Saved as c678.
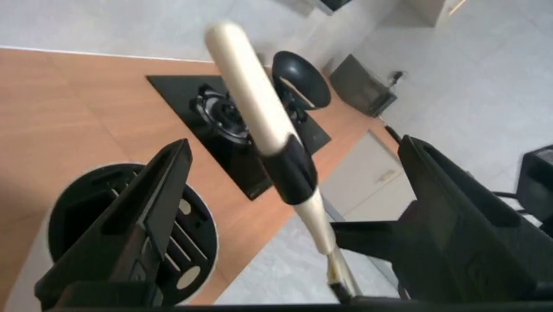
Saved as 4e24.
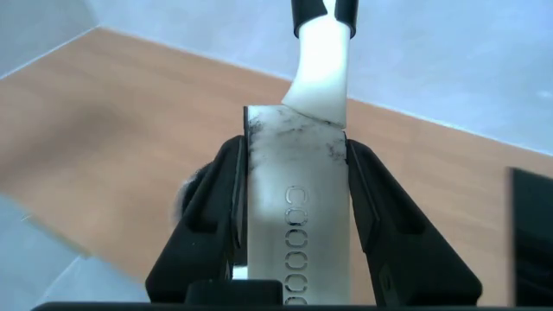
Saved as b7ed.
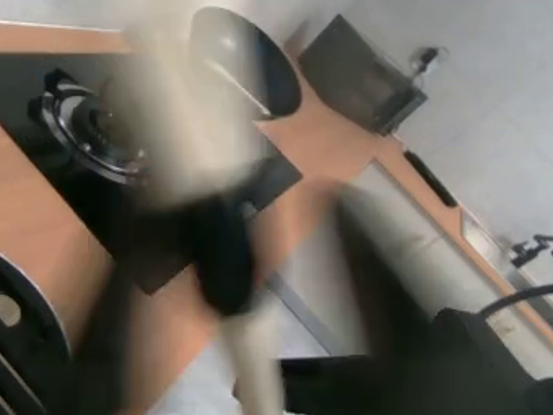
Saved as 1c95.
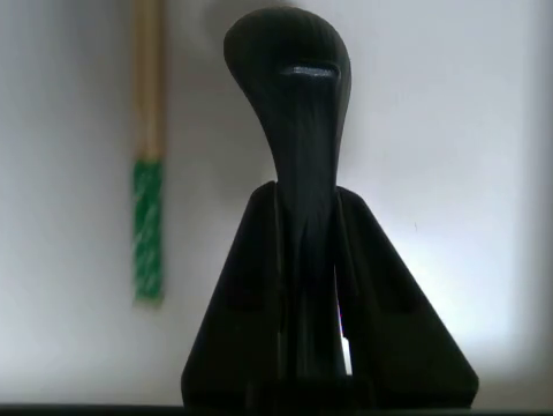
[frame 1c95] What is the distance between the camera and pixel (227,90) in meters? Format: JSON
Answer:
{"estimate_m": 0.19}
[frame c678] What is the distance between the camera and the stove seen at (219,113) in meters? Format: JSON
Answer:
{"estimate_m": 0.79}
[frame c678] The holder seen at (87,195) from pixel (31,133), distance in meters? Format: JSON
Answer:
{"estimate_m": 0.33}
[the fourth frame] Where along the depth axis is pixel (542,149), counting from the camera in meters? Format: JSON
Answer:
{"estimate_m": 0.21}
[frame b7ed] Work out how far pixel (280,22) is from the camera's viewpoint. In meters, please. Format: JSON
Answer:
{"estimate_m": 1.71}
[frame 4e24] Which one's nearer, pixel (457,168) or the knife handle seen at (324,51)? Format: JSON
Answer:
{"estimate": "knife handle seen at (324,51)"}
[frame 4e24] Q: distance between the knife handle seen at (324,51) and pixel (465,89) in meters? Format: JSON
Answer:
{"estimate_m": 0.61}
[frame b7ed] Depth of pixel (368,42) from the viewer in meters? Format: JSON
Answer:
{"estimate_m": 1.82}
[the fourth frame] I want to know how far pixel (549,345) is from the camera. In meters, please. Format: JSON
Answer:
{"estimate_m": 0.22}
